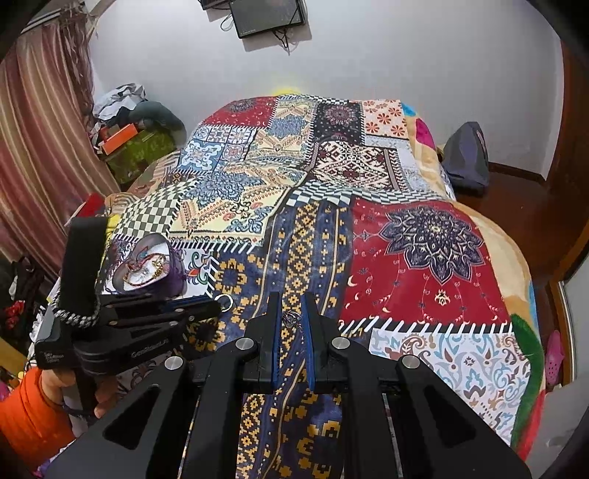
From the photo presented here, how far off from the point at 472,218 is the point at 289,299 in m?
0.244

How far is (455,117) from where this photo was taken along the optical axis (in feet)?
3.187

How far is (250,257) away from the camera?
24.4 cm

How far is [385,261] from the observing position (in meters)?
0.186

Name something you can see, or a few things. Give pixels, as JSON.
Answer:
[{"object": "small silvery ring", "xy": [291, 318]}]

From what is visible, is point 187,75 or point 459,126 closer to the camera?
point 459,126

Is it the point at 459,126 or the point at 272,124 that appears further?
the point at 459,126

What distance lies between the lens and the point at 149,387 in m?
0.051

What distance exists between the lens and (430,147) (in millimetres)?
515

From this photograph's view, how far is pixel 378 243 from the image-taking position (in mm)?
211

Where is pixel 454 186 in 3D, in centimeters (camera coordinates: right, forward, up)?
(96.1, 102.1, 32.7)

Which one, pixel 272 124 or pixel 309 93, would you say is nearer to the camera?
pixel 272 124

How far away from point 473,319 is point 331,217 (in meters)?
0.174

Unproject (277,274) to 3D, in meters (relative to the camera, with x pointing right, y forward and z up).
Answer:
(-0.011, 0.234, -0.032)

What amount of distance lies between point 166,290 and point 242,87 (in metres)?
1.455

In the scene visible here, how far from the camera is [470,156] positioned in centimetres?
89.4

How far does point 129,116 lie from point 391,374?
181.5 cm

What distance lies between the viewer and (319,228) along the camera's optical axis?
0.238 m
